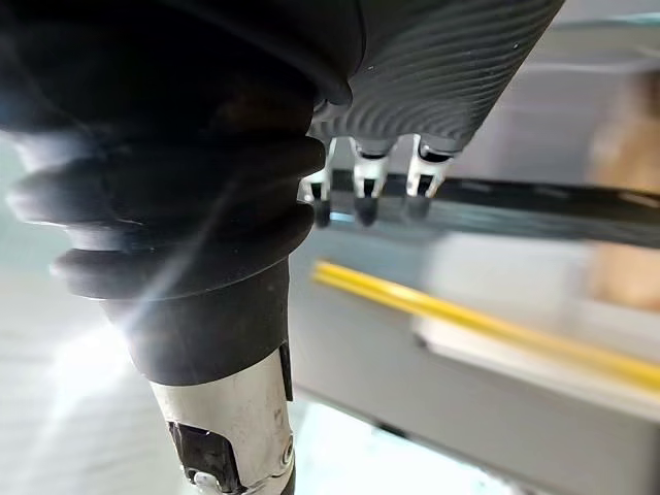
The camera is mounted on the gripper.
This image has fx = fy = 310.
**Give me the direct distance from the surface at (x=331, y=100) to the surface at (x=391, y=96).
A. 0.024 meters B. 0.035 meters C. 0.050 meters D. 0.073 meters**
A.

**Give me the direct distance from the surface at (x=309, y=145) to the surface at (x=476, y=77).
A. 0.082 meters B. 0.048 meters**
B.

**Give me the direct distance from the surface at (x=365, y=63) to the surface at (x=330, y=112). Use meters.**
0.013 meters

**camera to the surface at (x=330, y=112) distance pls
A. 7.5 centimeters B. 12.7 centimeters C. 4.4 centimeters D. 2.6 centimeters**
A.

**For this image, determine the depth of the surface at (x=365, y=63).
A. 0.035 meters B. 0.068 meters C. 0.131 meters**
B.

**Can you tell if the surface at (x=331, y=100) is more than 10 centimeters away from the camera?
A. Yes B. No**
B.

